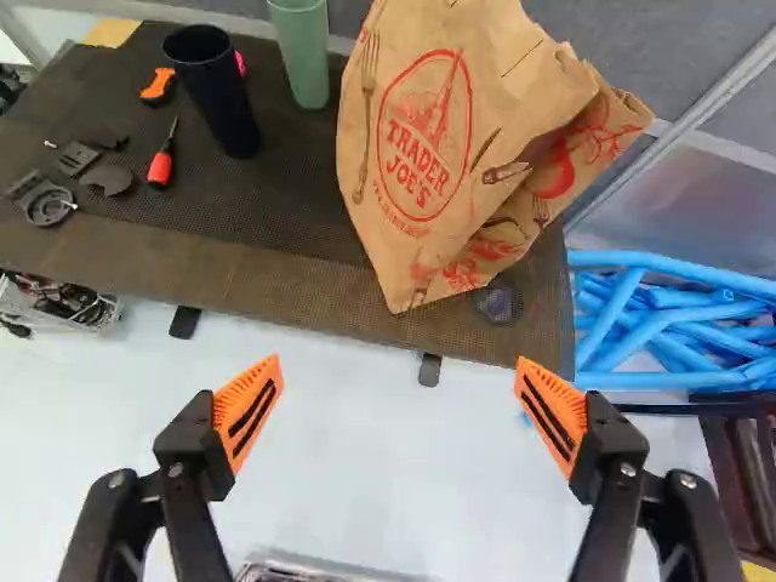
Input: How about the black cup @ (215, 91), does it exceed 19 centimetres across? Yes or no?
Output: no
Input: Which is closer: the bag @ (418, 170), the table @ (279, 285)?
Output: bag
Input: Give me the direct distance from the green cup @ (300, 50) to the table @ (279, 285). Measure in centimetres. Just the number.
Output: 39.4
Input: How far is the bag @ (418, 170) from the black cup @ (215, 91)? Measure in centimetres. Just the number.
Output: 31.4
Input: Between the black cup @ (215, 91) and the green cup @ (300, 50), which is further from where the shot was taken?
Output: green cup
